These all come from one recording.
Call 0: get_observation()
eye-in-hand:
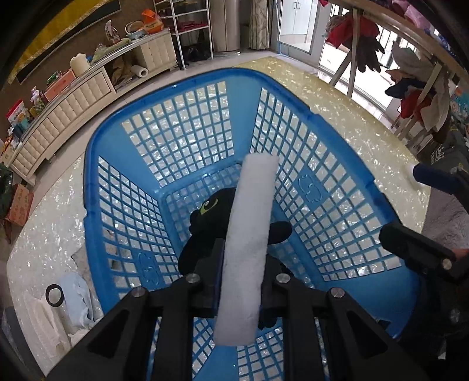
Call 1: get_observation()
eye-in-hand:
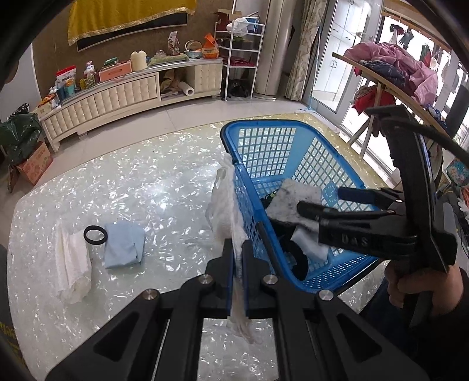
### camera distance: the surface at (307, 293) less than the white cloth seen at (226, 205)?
yes

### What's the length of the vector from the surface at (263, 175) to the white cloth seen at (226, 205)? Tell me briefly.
Looks like 23.4 cm.

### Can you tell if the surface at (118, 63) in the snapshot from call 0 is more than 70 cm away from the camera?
yes

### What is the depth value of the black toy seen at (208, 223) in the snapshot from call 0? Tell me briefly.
Its depth is about 15.8 cm.

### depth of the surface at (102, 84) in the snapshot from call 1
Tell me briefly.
Estimated at 83.9 cm.

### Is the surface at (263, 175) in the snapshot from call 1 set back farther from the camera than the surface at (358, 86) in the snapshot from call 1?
no

